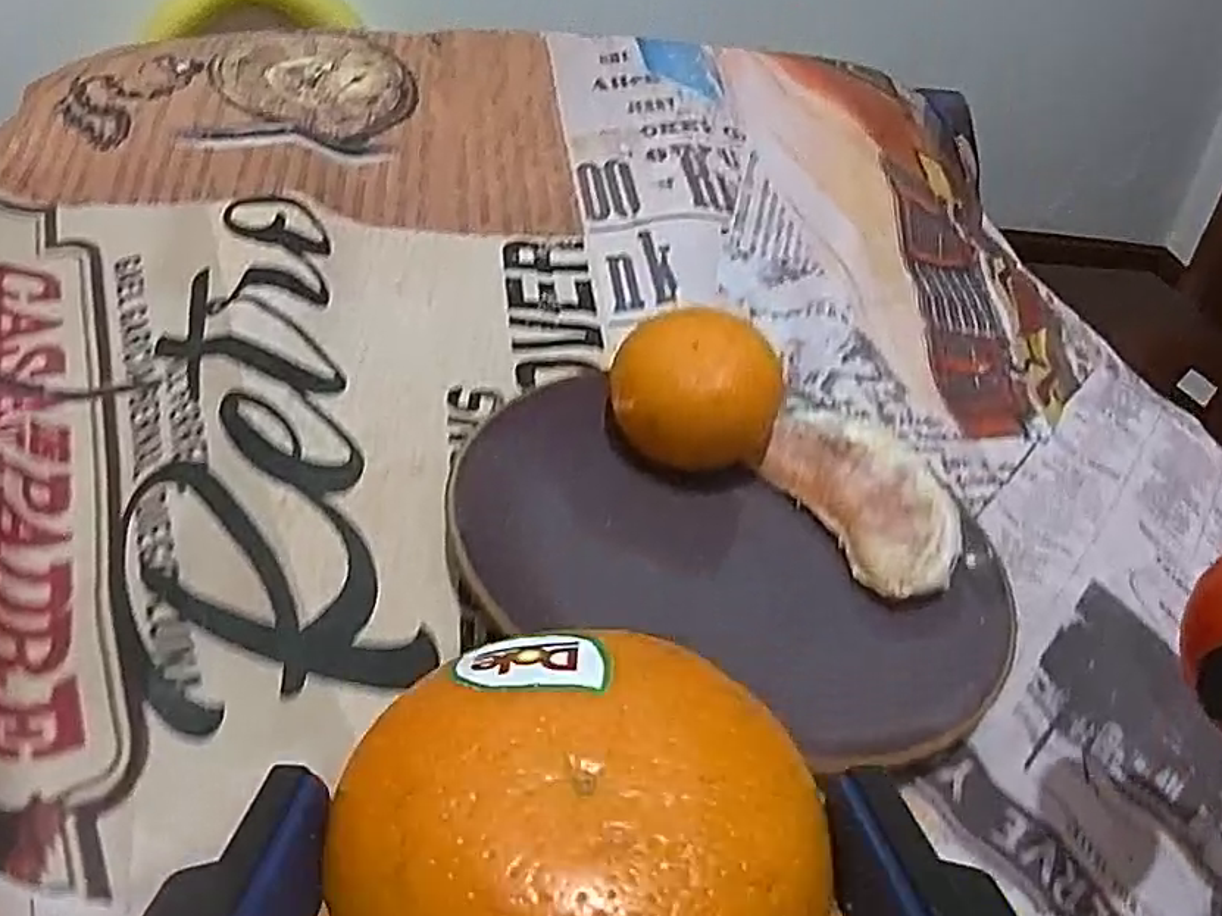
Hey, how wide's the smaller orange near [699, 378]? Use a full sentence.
The smaller orange near [699, 378] is roughly 6.3 centimetres across.

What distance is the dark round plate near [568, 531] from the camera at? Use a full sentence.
The dark round plate near [568, 531] sits 29.3 centimetres from the camera.

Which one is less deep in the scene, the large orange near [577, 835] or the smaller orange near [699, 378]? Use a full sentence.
Weighing the large orange near [577, 835] against the smaller orange near [699, 378] for camera distance, the nearer is the large orange.

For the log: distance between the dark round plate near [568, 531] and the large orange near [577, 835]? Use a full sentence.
A string stretched from the dark round plate near [568, 531] to the large orange near [577, 835] would measure 20.5 centimetres.

